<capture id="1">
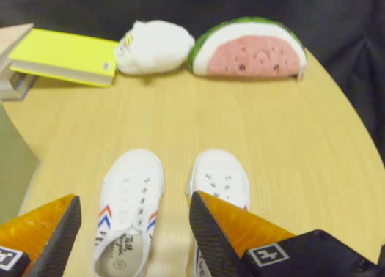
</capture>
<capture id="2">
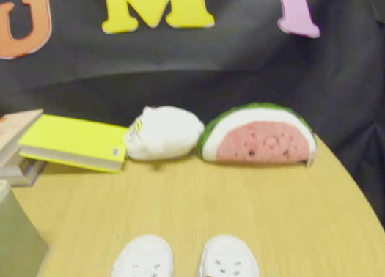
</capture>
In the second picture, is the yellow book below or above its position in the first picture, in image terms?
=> Below
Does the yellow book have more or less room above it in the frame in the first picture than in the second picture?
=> Less
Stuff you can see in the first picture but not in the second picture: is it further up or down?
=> Down
